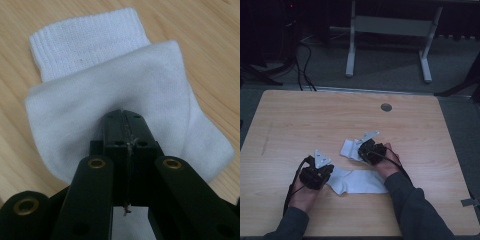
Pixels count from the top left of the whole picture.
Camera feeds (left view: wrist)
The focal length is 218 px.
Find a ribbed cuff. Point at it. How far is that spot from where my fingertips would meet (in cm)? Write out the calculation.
Where the fingertips would meet: at (116, 132), depth ≈ 11.2 cm
Ribbed cuff: at (88, 42), depth ≈ 11.6 cm
Forward = object depth - fingertip depth = 11.6 - 11.2 = 0.4 cm
Right of the fingertips ≈ -1.5 cm
Down from the fingertips ≈ -4.8 cm
Distance = √(forward² + right² + down²) = √(0.4² + (-1.5)² + (-4.8)²) = 5.0 cm
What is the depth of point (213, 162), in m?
0.112
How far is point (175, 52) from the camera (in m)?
0.131
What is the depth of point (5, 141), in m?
0.112
